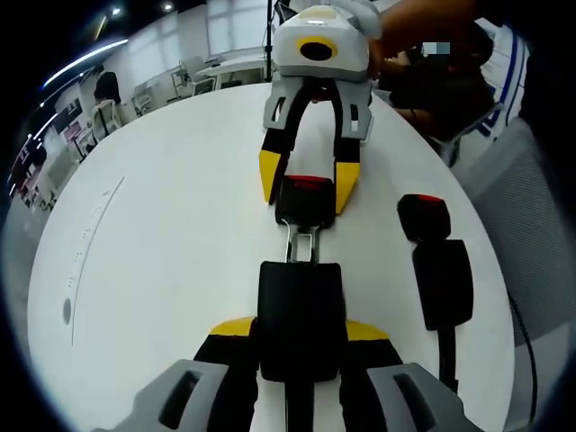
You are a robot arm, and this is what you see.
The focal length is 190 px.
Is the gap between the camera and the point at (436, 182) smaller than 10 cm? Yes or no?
No.
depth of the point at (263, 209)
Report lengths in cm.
17.6 cm.
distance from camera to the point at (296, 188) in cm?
15.9 cm.
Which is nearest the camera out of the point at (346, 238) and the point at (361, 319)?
The point at (361, 319).
